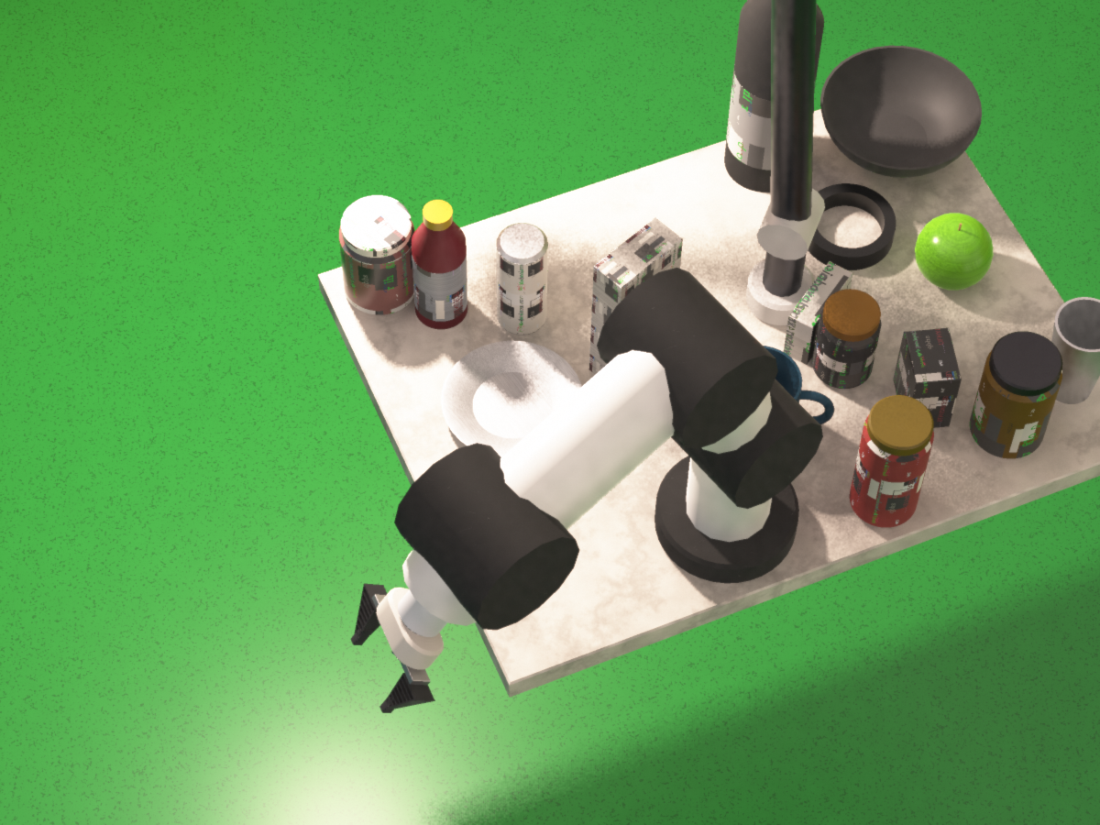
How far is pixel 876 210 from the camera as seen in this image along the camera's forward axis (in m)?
2.794

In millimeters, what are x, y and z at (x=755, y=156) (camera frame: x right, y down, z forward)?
(223, -278, 2776)

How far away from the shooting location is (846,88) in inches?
113.08

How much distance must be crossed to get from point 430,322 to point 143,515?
90.7 cm

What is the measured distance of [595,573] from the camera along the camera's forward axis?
8.390 ft

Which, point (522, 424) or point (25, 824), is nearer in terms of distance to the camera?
point (522, 424)

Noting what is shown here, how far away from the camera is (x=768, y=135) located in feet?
8.998

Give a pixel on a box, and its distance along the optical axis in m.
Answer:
(929,372), 2.588 m

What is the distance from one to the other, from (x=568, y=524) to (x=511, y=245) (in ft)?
1.641

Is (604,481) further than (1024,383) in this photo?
No

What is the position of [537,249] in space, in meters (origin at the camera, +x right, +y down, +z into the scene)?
(-0.013, -0.166, 2.611)

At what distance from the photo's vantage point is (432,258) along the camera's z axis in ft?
8.591

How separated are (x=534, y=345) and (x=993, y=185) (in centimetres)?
133.3

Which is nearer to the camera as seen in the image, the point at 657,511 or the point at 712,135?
the point at 657,511

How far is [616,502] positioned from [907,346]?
0.336 metres

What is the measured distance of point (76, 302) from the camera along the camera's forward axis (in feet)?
12.039

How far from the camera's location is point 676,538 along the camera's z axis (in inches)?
100.00

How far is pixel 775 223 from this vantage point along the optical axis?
2.596 metres
